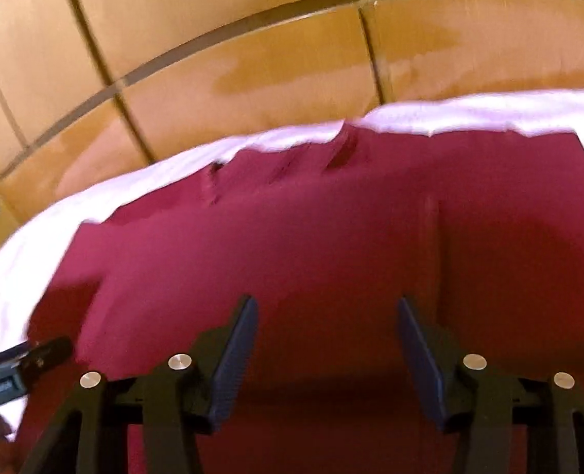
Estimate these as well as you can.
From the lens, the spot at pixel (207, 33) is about thirty-three centimetres away.
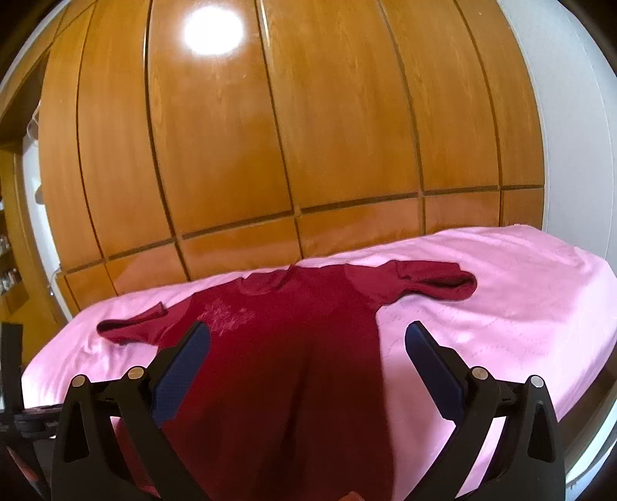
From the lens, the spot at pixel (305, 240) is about seventy centimetres away.
